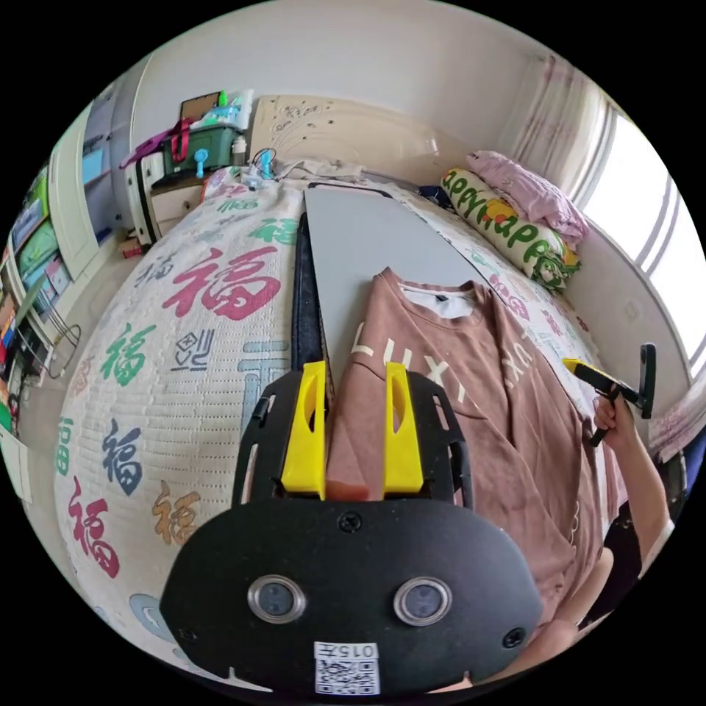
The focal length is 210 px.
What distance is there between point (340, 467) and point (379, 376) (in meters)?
0.13

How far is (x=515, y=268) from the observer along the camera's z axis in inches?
42.59

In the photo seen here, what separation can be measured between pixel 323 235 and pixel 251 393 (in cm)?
51.0

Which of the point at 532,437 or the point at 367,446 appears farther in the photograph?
the point at 532,437

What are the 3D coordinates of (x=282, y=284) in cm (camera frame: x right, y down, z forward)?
(-15.9, -16.4, 42.2)

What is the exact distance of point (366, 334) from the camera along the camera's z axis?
31.9 centimetres

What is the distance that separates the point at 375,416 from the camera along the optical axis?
0.25m

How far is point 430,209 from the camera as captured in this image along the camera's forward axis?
1278 mm

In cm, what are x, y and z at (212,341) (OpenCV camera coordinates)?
(-24.4, -3.1, 30.5)

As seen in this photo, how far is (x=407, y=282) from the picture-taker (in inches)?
18.92

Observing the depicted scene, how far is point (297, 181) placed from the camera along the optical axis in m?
1.08

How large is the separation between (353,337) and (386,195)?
1.38 m

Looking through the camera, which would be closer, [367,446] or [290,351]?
[367,446]

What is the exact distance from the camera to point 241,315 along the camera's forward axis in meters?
0.35

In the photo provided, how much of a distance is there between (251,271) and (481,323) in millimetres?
574

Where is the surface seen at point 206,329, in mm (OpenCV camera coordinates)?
(-270, -55, 317)

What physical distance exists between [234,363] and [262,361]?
0.05 meters

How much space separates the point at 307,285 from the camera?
1.346 ft

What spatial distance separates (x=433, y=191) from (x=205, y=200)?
1.92 m

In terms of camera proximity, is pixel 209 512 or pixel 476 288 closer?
pixel 209 512

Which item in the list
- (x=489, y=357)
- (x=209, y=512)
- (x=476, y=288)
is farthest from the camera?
(x=476, y=288)

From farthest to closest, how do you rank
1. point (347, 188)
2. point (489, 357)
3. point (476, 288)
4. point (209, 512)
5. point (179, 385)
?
1. point (347, 188)
2. point (476, 288)
3. point (489, 357)
4. point (179, 385)
5. point (209, 512)

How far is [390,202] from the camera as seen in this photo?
3.413ft
